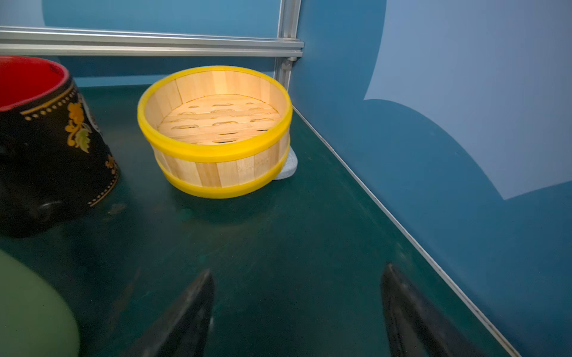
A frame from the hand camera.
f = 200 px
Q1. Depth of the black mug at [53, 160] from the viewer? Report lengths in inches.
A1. 6.7in

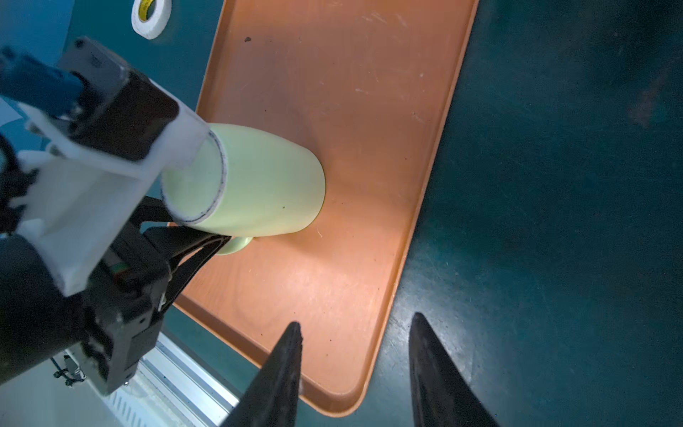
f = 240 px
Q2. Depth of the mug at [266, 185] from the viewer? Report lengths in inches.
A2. 6.5in

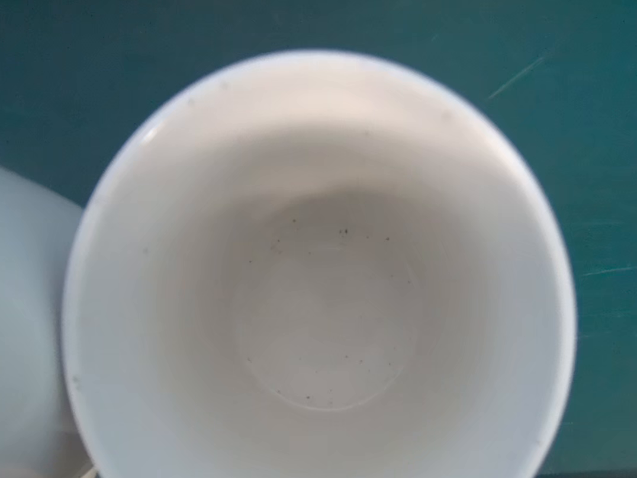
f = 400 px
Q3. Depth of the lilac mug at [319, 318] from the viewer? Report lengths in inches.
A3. 5.2in

